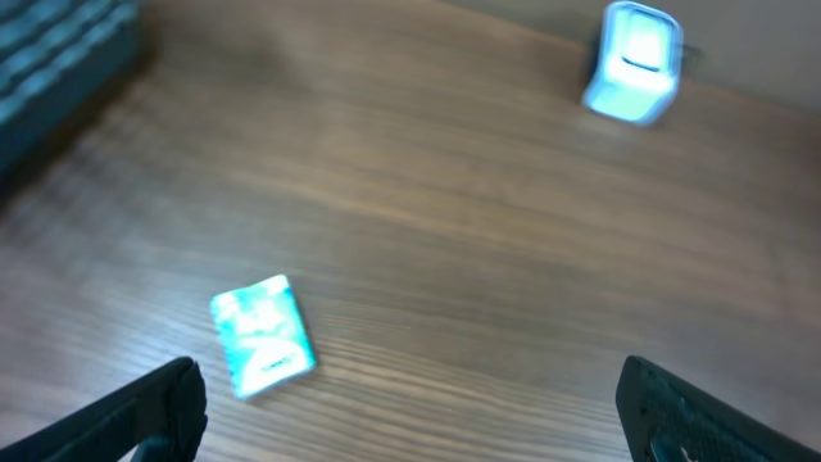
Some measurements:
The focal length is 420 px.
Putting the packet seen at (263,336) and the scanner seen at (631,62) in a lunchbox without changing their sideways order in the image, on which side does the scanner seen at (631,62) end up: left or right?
right

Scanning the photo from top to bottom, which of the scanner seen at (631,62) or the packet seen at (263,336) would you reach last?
the packet

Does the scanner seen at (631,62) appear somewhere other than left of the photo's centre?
yes

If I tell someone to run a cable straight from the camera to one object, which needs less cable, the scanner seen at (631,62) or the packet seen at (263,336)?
the packet

